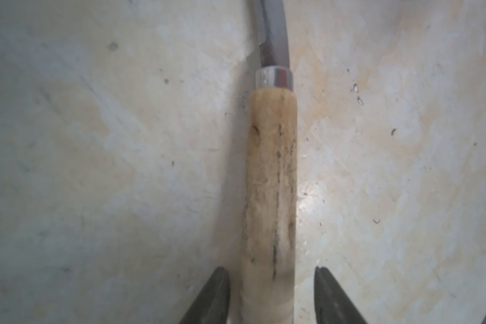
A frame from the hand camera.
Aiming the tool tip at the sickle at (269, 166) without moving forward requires 0.002 m to the right and 0.048 m up.
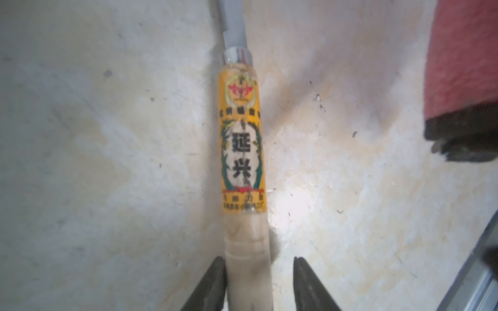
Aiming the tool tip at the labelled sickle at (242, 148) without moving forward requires 0.006 m to the left and 0.058 m up.
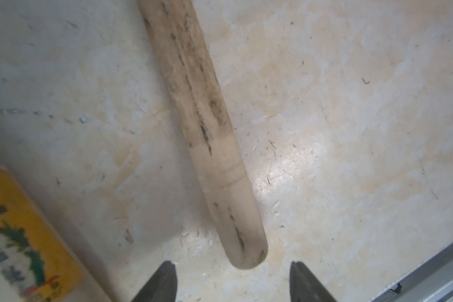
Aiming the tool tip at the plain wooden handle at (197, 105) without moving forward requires 0.011 m to the left and 0.069 m up.
